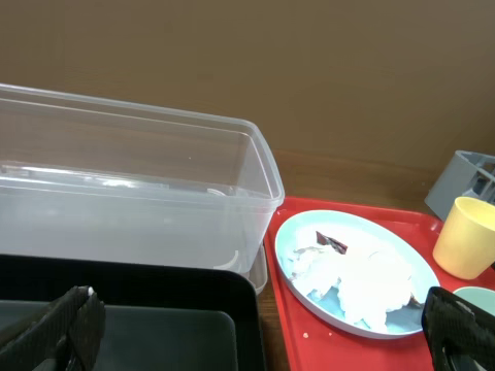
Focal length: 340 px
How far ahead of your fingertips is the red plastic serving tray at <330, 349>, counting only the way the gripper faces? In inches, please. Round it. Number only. 5
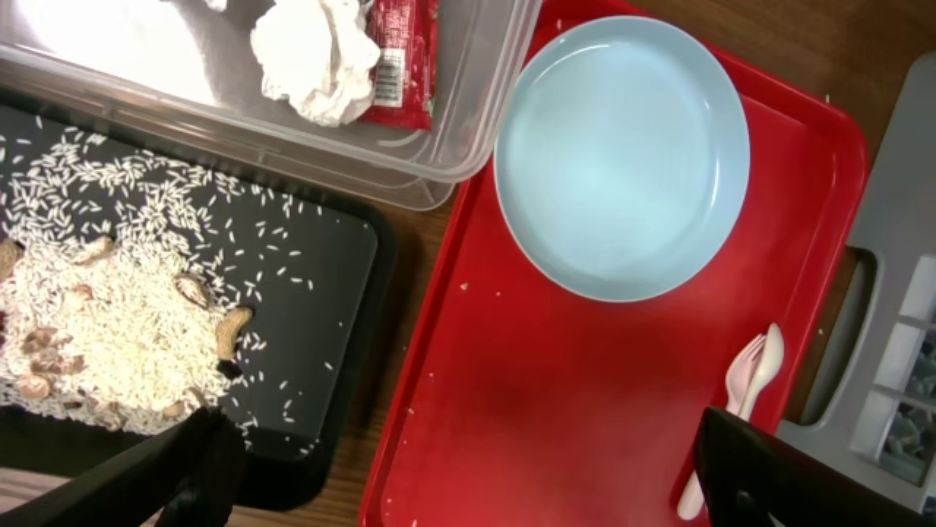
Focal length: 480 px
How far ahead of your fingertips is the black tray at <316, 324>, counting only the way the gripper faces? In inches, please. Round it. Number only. 7
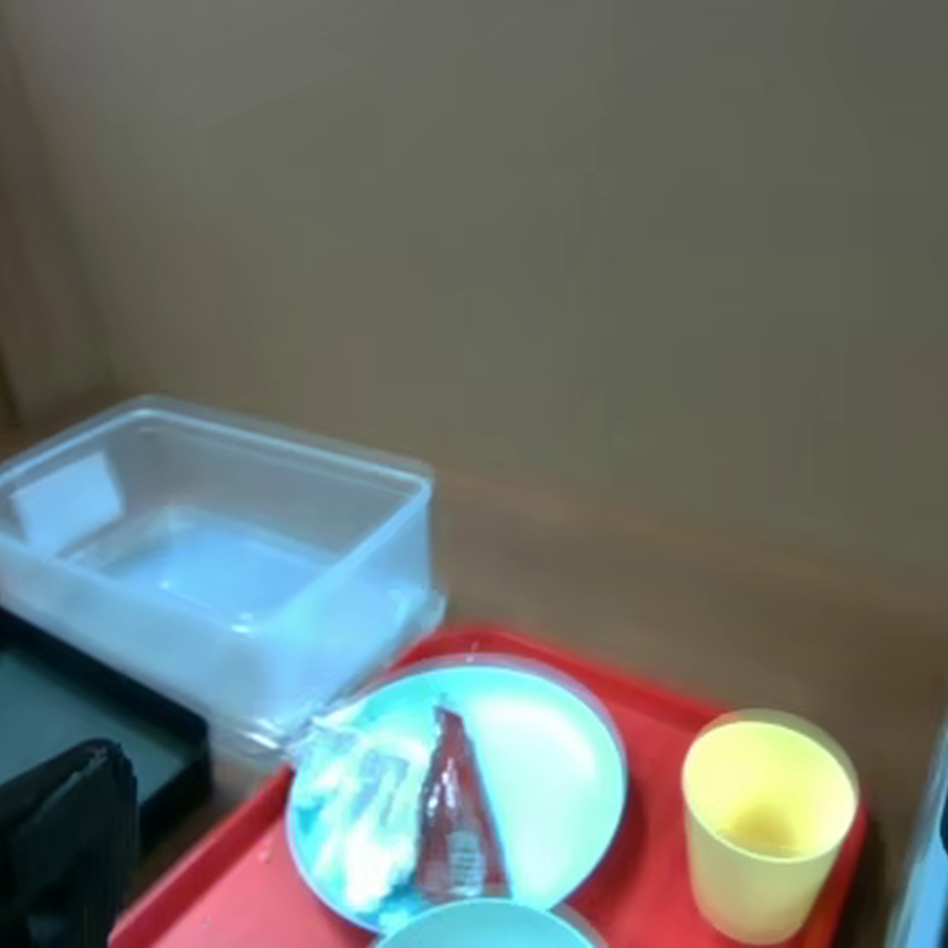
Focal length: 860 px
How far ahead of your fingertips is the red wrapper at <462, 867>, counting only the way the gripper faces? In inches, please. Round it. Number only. 9
